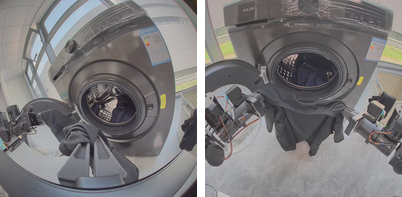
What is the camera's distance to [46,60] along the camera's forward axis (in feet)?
4.323

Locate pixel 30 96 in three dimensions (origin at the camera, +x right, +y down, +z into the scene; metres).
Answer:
(-3.373, -0.094, 2.315)

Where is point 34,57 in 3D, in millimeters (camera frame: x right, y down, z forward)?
(-1988, -1329, 1317)

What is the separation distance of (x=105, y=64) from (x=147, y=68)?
13.3cm

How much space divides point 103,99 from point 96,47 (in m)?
0.491

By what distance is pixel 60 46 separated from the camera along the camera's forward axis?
3.399 feet

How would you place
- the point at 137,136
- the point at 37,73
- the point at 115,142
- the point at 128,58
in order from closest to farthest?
the point at 128,58
the point at 137,136
the point at 115,142
the point at 37,73

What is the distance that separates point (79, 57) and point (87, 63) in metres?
0.041

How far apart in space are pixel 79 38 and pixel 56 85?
31.9 centimetres

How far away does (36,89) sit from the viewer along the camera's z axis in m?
2.308

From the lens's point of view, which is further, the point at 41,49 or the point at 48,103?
the point at 41,49

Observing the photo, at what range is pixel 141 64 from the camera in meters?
0.167

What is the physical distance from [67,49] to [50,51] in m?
1.583

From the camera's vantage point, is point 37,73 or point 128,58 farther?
point 37,73

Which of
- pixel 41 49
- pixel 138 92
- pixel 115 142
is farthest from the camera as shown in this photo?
pixel 41 49

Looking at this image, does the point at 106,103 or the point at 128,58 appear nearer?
the point at 128,58

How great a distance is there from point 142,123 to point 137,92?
14.7 cm

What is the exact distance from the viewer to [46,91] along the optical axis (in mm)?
1966

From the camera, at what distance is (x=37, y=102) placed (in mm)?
282

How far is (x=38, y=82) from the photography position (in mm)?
1881

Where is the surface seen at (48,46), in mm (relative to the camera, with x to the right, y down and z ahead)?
(-1144, -1270, 1048)

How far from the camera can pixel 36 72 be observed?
5.946ft

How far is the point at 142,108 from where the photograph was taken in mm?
231
